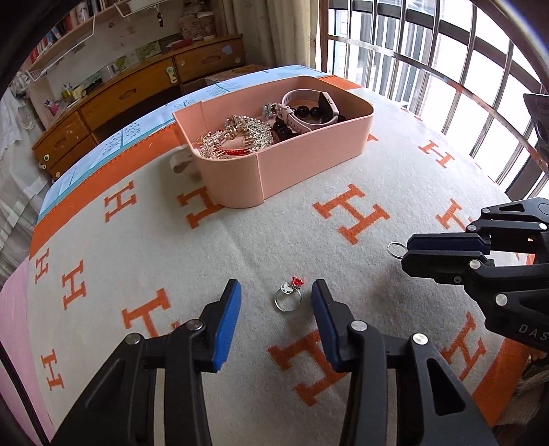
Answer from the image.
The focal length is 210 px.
Do you know how wide the jewelry at pixel column 288, row 288 is? Reply in plain English.

Around 1.6 cm, I'd say.

Measure the jewelry at pixel column 288, row 288 for me, longest side. Reply in plain English.

Somewhere around 2.3 cm.

